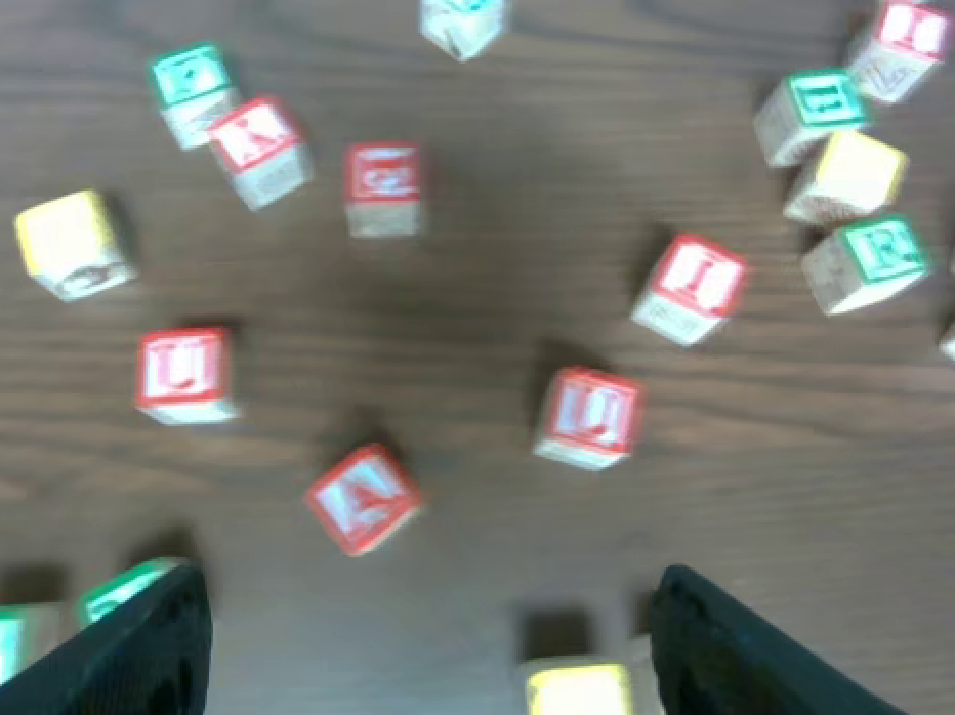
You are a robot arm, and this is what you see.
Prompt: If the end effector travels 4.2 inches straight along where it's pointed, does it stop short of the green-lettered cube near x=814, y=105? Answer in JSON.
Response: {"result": true}

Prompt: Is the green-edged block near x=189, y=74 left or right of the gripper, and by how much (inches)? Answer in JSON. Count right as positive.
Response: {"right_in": -4.2}

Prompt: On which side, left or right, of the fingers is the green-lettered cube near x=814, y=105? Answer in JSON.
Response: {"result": "right"}

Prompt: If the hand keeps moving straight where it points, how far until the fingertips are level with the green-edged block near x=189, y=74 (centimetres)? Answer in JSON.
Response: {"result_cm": 25.6}

